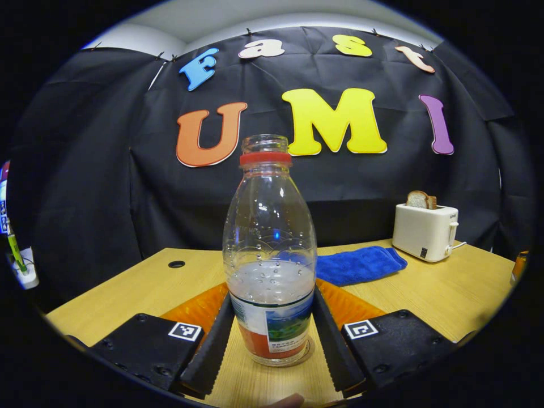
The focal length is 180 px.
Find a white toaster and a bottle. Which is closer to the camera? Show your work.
White toaster: pixel (424, 233), depth: about 34.4 cm
Bottle: pixel (270, 241), depth: about 9.1 cm
Compare the depths: 9.1 < 34.4
Closer to the camera: bottle
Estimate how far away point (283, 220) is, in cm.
9.3
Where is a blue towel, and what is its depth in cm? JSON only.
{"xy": [363, 265], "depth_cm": 35.2}
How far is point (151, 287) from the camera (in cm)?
29.4
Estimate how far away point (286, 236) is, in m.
0.092
